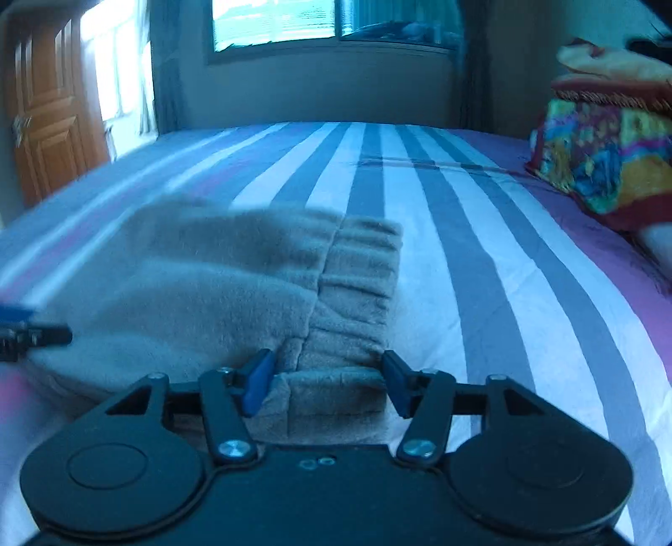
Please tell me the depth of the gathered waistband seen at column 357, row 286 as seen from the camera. Around 16.6 cm.
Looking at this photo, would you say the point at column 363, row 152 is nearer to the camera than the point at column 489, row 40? Yes.
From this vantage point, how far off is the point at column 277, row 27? Around 154.7 cm.
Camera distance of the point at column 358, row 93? Around 161.2 cm.
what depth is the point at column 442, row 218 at Around 34.9 cm.
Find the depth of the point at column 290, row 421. Around 12.2 cm.
